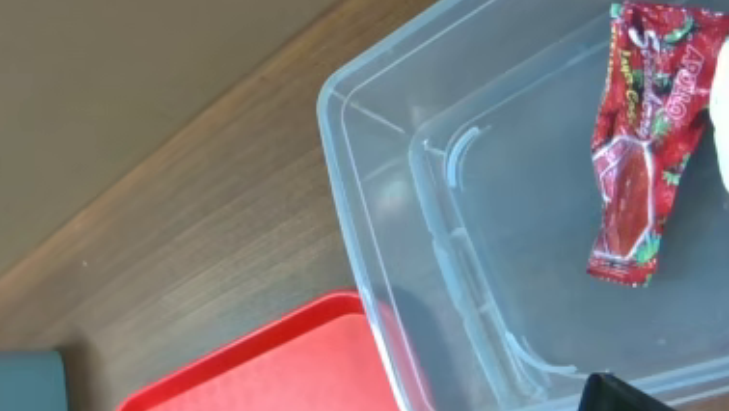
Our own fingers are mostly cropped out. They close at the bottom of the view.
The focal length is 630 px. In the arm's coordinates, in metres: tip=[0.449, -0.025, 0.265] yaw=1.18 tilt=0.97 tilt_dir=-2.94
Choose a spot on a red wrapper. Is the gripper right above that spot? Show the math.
Red wrapper: pixel (670, 37)
Where the gripper would land: (637, 389)
Gap right in the picture ≈ 0.043 m
Gap up in the picture ≈ 0.160 m
Picture right, in the arm's axes = (cos(yaw), sin(yaw)) = (cos(1.18), sin(1.18)) = (0.381, 0.925)
Picture up, in the arm's axes = (-sin(yaw), cos(yaw)) = (-0.925, 0.381)
Move = gap right × picture right + gap up × picture up = 0.043 × (0.381, 0.925) + 0.160 × (-0.925, 0.381) = (-0.132, 0.101) m
New position = tip + move = (0.449, -0.025) + (-0.132, 0.101) = (0.317, 0.076) m
Length of the move = √((-0.132)² + 0.101²) = 0.166 m
Lined up (within 0.02 m)? 0.166 ≥ 0.02, so no
